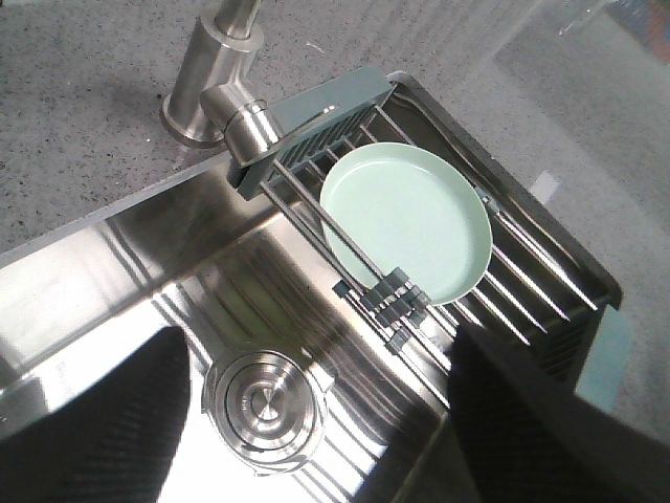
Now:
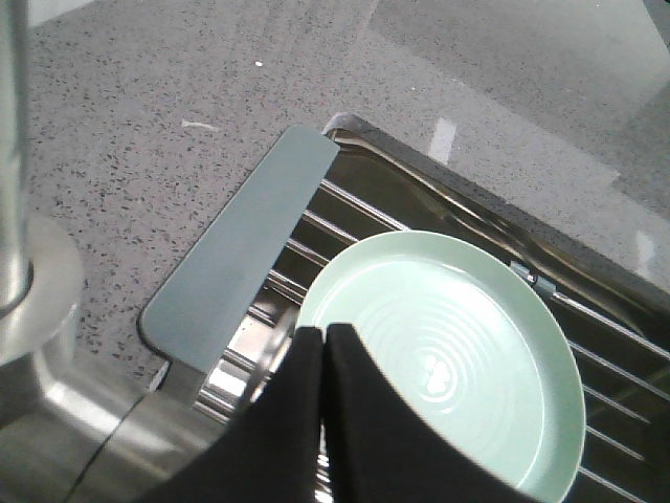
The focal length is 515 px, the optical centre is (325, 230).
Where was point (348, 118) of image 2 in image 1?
[406, 76]
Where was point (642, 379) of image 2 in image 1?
[547, 298]
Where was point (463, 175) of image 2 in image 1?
[469, 132]
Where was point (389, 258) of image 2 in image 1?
[401, 161]
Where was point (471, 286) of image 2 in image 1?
[447, 194]
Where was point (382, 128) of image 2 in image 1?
[427, 89]
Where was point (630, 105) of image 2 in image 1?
[643, 149]
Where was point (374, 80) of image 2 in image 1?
[435, 62]
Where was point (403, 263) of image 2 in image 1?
[409, 167]
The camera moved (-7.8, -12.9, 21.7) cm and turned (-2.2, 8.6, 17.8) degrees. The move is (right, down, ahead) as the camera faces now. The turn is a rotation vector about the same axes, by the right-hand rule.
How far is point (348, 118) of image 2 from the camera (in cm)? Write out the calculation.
Match in image 1: (406, 76)
Lens distortion: small
Corrected for the turn = (406, 76) rotated by (2.2, -8.6, -17.8) degrees = (276, 50)
Disparity in x = 276 - 348 = -72 px
Pixels from centre = 276 - 325 = -49 px
Depth = (focal length * move right - pixels from centre * move ahead) / disparity = (515 * (-7.8) - (-49) * 21.7) / (-72) = (-4017 - (-1063.3)) / (-72) = -2953.7 / (-72) = 41.0 cm
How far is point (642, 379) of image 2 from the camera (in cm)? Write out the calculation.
Match in image 1: (547, 298)
Lens distortion: small
Corrected for the turn = (547, 298) rotated by (2.2, -8.6, -17.8) degrees = (468, 220)
Disparity in x = 468 - 642 = -174 px
Pixels from centre = 468 - 325 = 143 px
Depth = (focal length * move right - pixels from centre * move ahead) / disparity = (515 * (-7.8) - 143 * 21.7) / (-174) = (-4017 - 3103.1) / (-174) = -7120.1 / (-174) = 40.9 cm
